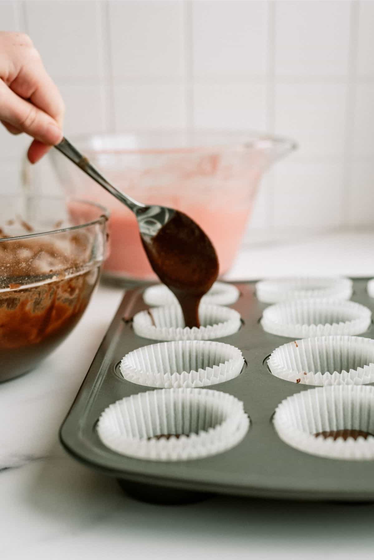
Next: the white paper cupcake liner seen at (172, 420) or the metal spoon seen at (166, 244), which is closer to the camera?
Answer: white paper cupcake liner
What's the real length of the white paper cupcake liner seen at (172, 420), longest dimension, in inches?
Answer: 2.7
